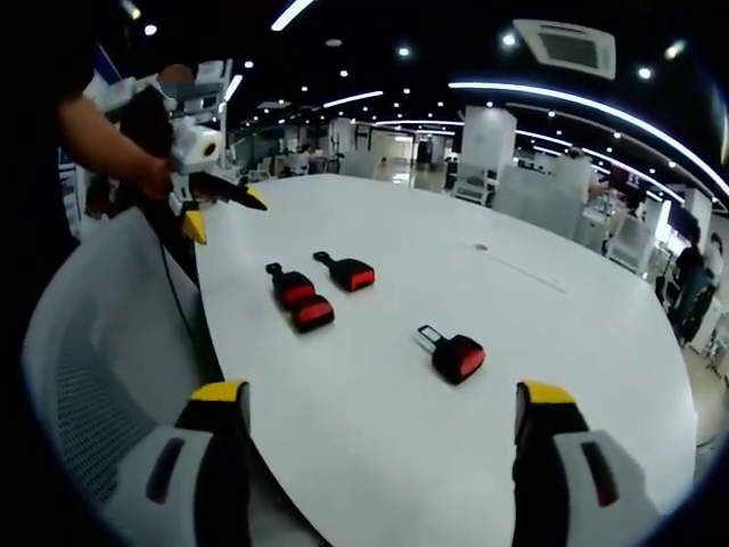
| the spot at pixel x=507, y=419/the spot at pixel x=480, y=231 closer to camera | the spot at pixel x=507, y=419 |
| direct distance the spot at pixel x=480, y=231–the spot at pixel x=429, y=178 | 524.3 centimetres |
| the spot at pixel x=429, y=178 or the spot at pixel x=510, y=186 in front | the spot at pixel x=510, y=186 |
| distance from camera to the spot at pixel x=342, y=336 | 29.3 centimetres |
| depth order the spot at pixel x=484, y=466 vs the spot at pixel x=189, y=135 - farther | the spot at pixel x=189, y=135 |
